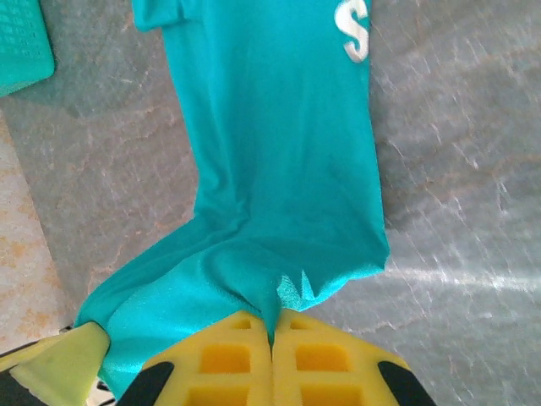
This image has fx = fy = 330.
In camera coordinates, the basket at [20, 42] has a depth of 35.9 centimetres.
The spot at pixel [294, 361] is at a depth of 6.4 centimetres.
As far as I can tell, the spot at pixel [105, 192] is 41.3 centimetres from the camera.
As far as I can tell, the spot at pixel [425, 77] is 18.8 centimetres from the camera.
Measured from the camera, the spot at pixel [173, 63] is 27.7 centimetres away.
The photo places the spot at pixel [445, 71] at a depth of 18.2 centimetres.
